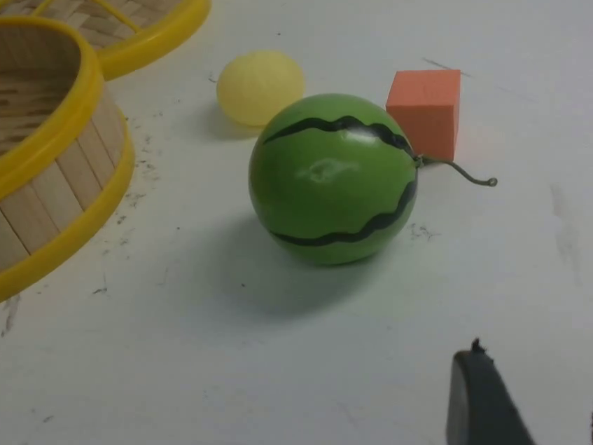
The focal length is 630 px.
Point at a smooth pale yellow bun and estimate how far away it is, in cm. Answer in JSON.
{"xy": [260, 86], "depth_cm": 37.9}
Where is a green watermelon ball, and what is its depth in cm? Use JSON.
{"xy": [332, 161], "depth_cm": 25.5}
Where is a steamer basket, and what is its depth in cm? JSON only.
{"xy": [20, 121], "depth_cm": 39.8}
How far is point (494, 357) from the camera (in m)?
0.253
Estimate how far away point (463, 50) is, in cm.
42.5
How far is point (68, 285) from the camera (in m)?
0.327
